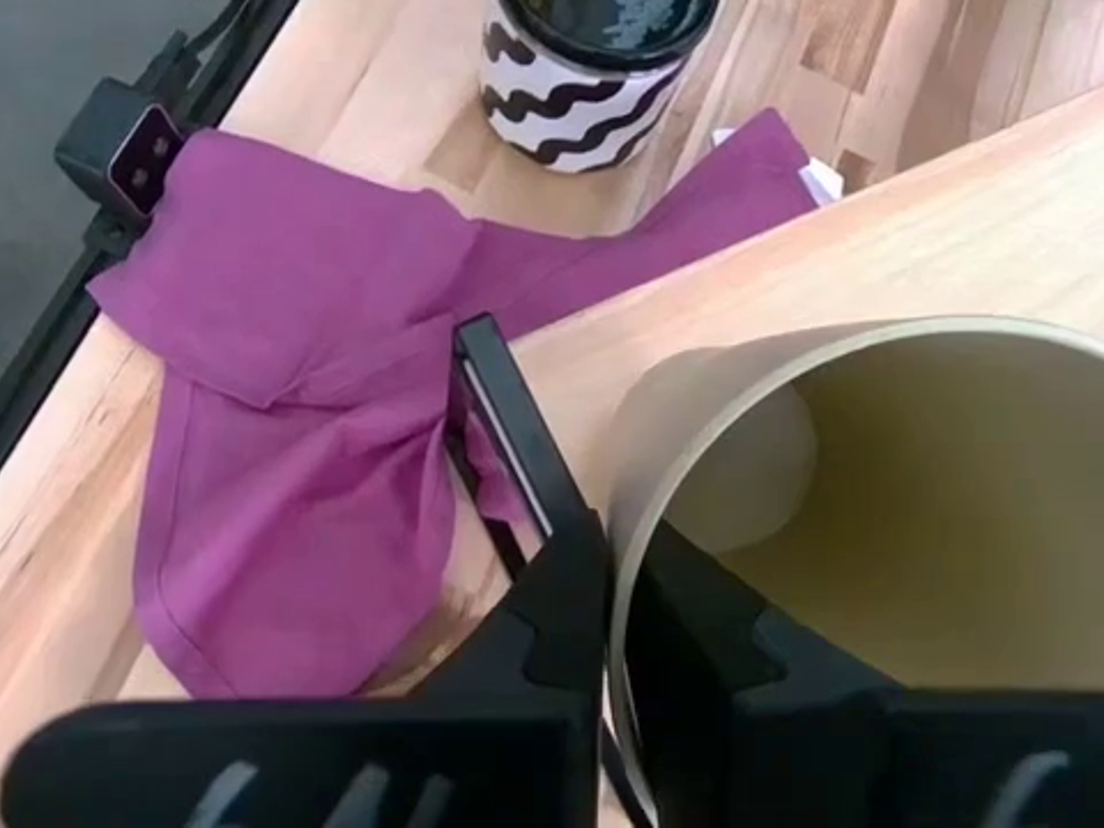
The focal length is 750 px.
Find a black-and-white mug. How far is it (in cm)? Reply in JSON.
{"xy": [583, 56], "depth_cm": 31.9}
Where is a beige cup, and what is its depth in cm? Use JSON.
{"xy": [944, 479], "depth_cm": 13.8}
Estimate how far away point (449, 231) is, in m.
0.38
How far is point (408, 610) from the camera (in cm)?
34.5
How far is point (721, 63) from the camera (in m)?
0.45
